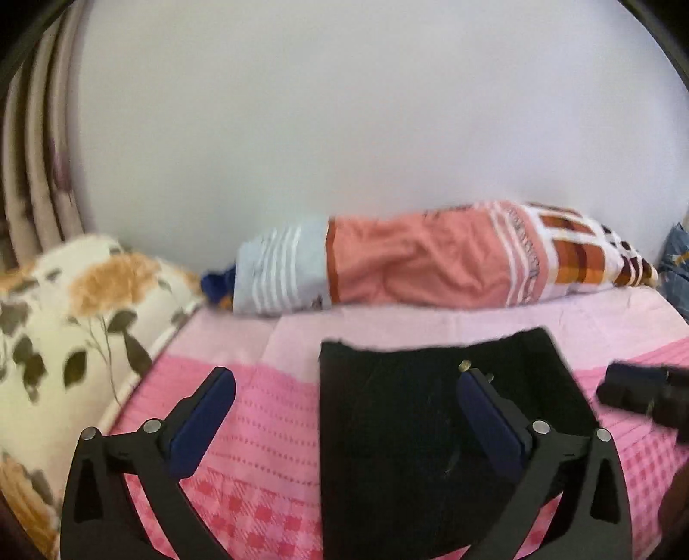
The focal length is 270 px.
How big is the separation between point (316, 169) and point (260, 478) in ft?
1.429

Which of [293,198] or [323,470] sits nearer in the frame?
[323,470]

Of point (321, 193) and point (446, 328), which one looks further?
point (321, 193)

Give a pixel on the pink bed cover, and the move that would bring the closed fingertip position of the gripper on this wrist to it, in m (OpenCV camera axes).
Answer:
(267,414), offset (-0.080, 0.094, 0.116)

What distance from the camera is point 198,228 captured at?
49.0cm

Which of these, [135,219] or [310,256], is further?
[135,219]

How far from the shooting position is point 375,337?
349 mm

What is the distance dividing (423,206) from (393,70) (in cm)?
24.6

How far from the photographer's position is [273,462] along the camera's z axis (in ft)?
0.666

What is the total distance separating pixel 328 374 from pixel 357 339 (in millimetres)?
87

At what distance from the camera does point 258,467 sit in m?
0.192

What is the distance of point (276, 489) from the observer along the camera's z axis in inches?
7.07

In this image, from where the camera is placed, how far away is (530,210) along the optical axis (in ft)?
1.258

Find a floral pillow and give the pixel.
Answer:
(65, 328)

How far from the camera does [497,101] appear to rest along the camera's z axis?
0.298m

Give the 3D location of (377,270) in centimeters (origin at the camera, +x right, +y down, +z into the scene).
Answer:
(5.0, -3.0, 39.9)

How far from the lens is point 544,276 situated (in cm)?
34.3

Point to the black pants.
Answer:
(431,431)

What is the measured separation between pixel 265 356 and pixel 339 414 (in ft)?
0.440

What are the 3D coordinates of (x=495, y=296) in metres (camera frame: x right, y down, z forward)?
(0.242, 0.010, 0.378)
